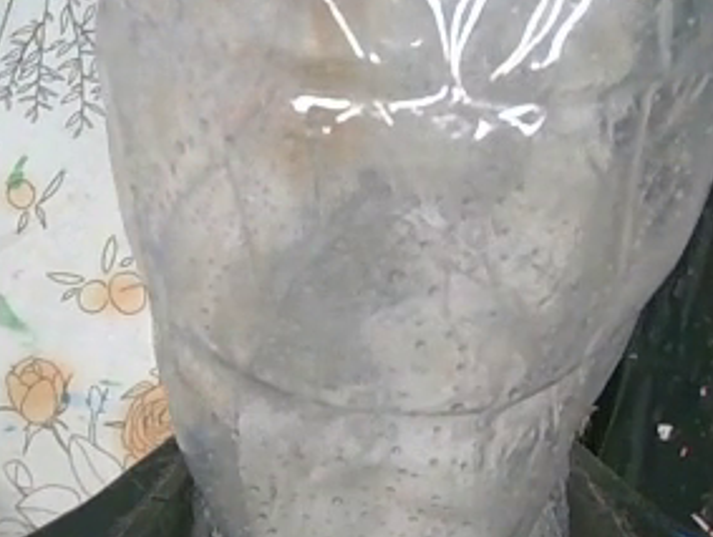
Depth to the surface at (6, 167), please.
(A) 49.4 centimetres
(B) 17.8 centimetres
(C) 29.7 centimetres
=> (C)
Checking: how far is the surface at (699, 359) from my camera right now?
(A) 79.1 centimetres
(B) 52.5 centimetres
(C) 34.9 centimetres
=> (C)
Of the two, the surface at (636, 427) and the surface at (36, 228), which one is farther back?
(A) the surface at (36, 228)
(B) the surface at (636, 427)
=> (B)
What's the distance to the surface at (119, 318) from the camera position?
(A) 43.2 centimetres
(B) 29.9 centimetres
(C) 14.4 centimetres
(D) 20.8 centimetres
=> (B)
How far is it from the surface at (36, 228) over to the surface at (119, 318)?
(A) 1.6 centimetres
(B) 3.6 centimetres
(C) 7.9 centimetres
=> (B)
